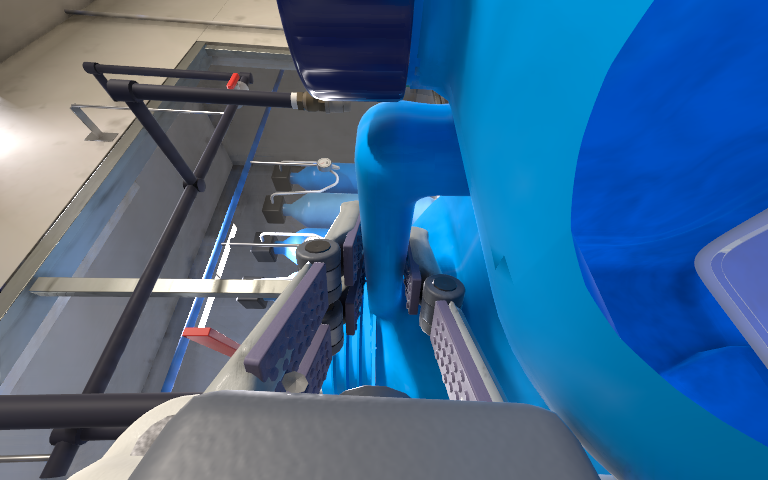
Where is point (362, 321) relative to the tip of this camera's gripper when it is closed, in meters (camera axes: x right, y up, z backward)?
(-0.013, -0.043, -0.037)

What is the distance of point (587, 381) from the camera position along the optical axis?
1.8 centimetres

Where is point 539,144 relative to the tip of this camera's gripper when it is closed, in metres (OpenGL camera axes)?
(0.011, 0.015, 0.113)

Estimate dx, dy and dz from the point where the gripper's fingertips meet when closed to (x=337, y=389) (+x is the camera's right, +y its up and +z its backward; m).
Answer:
(-0.030, -0.088, -0.043)

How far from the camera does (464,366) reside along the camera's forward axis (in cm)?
6.8

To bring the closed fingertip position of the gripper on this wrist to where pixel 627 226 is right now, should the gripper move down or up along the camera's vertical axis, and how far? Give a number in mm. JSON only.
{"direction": "up", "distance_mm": 21}

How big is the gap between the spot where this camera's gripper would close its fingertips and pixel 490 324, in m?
0.06

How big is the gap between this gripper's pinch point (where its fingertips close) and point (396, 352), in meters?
0.07

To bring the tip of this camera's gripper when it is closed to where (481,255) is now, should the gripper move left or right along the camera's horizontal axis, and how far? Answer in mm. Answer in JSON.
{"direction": "right", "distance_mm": 41}

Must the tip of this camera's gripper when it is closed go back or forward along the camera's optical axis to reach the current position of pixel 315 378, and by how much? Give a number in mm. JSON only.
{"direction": "back", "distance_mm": 48}

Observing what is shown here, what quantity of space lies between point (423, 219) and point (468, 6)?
163mm

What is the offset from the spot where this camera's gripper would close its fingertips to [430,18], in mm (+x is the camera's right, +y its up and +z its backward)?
(7, 41, 93)

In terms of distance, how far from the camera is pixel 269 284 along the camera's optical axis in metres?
0.64

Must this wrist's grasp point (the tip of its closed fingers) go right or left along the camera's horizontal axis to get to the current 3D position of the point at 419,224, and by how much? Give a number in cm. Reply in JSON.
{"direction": "right", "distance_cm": 2.6}

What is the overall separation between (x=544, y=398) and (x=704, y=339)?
17.10 inches

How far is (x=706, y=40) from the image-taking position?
0.419ft

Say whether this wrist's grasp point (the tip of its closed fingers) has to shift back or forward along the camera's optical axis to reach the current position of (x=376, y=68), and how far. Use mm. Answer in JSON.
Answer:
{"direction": "back", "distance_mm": 88}

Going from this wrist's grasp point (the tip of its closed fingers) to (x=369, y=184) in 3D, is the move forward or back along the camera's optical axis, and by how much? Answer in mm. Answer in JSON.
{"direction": "back", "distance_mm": 59}

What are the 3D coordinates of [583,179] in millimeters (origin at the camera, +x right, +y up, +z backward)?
(148, 45, -202)

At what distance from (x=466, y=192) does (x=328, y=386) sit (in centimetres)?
15.7
